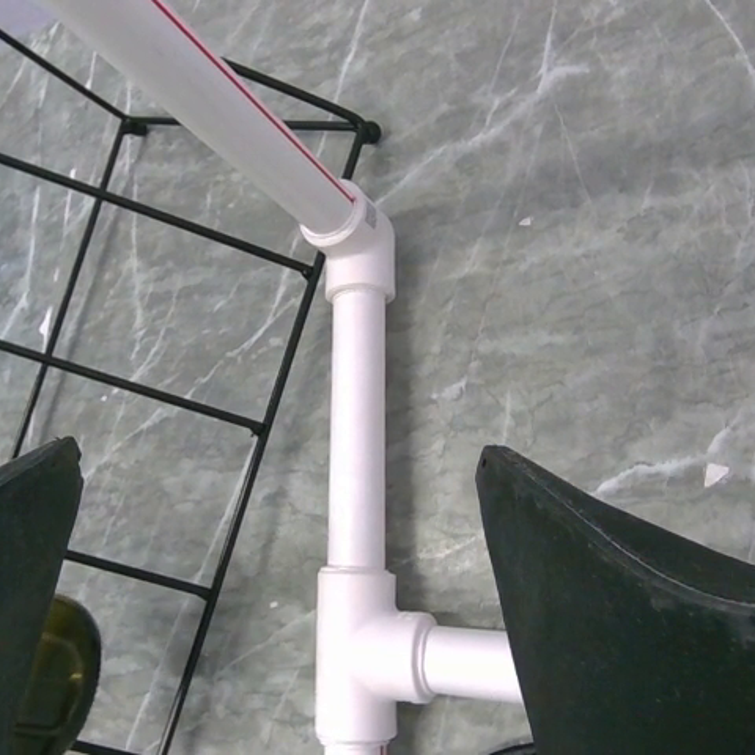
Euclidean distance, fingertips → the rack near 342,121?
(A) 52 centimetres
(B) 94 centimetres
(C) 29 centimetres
(C)
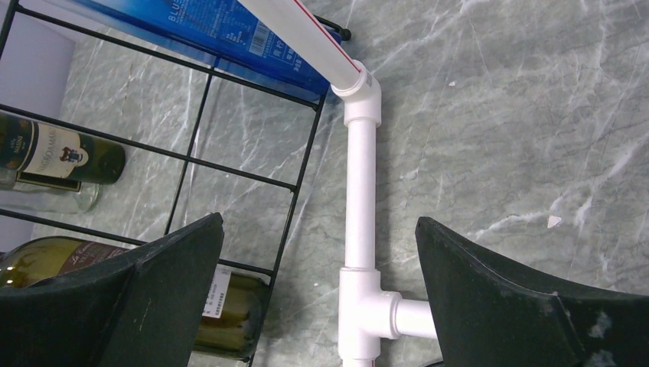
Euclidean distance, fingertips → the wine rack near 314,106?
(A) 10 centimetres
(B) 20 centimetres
(B)
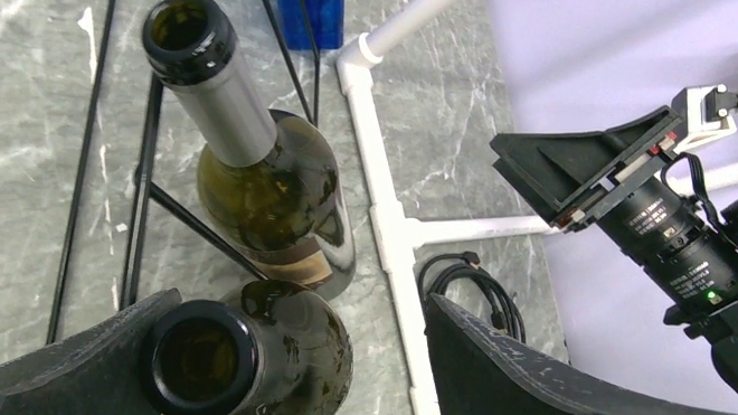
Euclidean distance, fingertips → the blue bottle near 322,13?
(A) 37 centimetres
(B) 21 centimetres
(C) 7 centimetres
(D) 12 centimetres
(A)
